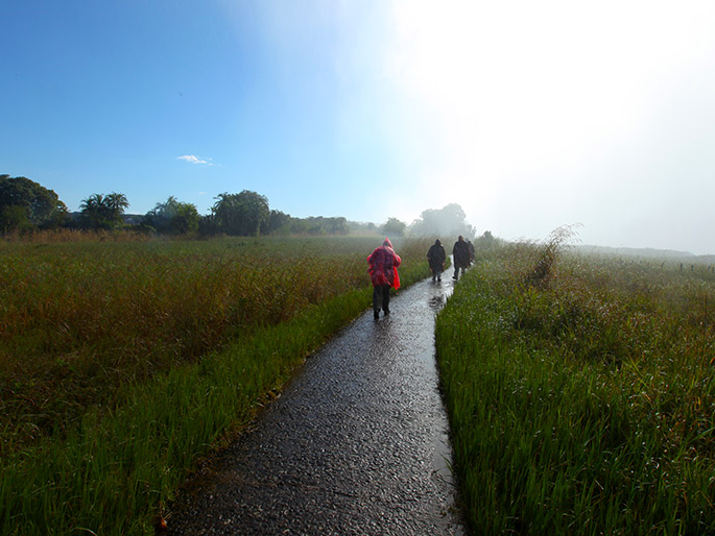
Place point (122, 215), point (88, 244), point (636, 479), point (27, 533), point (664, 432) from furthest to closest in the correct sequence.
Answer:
point (122, 215), point (88, 244), point (664, 432), point (636, 479), point (27, 533)

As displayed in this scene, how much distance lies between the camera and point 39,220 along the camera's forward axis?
153 ft

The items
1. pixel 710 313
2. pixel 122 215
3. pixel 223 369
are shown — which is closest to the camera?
pixel 223 369

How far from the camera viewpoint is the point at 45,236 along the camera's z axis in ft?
75.2

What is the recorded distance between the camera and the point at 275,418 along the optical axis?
3.44 meters

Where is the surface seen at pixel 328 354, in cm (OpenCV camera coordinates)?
(-48, 147, 537)

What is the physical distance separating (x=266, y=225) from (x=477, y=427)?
169ft

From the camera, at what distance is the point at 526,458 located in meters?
2.45

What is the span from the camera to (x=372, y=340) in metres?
6.06

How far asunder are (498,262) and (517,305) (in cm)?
1081

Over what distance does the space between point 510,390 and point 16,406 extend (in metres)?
5.34

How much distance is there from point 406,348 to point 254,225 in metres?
44.2

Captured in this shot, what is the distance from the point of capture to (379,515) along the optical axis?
7.29ft

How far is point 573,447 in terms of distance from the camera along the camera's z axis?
2.57 metres

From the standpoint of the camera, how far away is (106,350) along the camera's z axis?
4.59 meters

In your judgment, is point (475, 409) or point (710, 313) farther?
point (710, 313)

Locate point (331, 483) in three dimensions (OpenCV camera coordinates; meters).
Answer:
(-0.20, 1.71, 2.51)

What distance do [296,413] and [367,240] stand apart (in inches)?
1299

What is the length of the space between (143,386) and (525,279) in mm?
10089

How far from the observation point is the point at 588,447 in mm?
2661

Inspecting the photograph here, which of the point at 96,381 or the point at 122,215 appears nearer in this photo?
the point at 96,381

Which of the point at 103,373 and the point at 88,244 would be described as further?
the point at 88,244

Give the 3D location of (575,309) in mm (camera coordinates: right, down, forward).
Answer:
(4293, 805, 5929)
